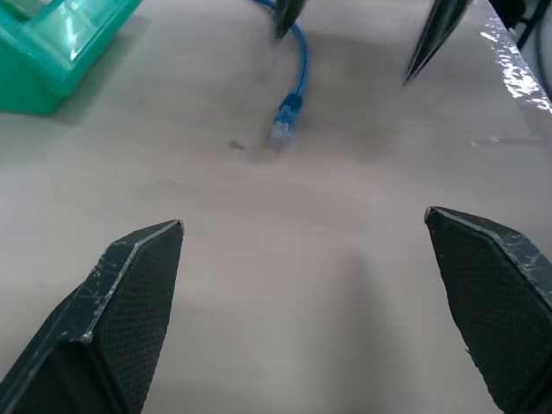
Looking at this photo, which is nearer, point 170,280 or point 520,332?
point 520,332

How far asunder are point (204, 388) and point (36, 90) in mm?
153

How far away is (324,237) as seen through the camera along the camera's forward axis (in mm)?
130

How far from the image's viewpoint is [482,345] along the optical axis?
0.244ft

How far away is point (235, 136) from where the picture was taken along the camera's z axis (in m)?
0.166

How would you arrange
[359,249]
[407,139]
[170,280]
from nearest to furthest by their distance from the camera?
[170,280] < [359,249] < [407,139]

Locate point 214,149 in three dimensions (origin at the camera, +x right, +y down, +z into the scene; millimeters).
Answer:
(-28, -27, 161)

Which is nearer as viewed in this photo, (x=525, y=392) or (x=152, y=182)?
(x=525, y=392)

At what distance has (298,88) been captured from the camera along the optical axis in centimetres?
18.8

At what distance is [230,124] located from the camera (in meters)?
0.171

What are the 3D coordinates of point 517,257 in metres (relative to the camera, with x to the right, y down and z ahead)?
(0.046, 0.010, 0.066)

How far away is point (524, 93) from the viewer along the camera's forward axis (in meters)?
0.197

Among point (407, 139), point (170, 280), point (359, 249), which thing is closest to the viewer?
point (170, 280)

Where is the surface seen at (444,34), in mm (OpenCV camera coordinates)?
(73, -75, 151)

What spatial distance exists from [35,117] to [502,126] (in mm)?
235

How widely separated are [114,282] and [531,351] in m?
0.075

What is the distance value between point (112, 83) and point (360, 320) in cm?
17.5

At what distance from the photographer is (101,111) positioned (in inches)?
6.89

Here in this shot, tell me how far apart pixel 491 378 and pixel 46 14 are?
0.727ft

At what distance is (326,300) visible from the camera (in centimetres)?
11.5

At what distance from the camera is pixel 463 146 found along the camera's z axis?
0.546 ft

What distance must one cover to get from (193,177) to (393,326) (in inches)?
3.81
